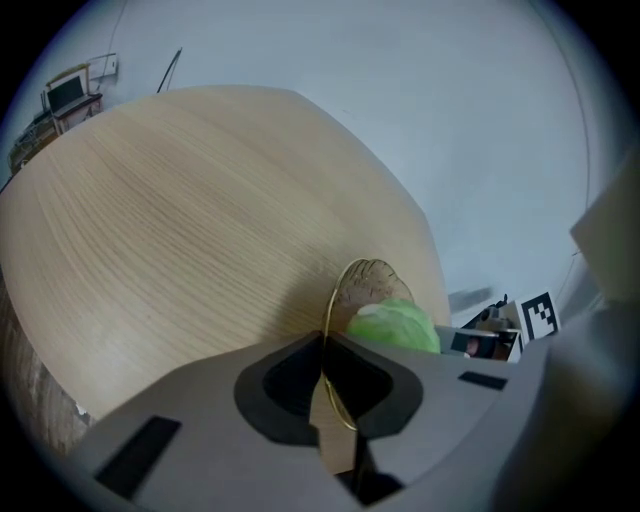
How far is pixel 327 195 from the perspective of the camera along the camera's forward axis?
245 millimetres

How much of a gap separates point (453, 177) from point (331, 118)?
702 millimetres

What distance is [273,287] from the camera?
13.2 cm

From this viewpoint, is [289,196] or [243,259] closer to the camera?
[243,259]

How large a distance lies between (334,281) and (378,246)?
145 mm

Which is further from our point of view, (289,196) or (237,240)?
(289,196)

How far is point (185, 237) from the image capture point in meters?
0.10

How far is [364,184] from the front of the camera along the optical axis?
374 millimetres

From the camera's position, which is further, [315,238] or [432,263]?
[432,263]

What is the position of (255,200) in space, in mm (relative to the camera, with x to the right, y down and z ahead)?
(-74, -63, 157)

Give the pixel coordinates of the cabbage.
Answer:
(395, 325)

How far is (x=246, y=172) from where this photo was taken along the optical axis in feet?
0.54

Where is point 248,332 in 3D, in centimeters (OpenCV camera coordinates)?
(-5.7, 6.0, 10.5)

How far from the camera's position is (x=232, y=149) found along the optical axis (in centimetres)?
16.4

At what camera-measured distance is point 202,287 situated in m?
0.10

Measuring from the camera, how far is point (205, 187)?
0.412 feet

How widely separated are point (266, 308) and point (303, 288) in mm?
43

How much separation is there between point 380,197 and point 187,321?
474mm
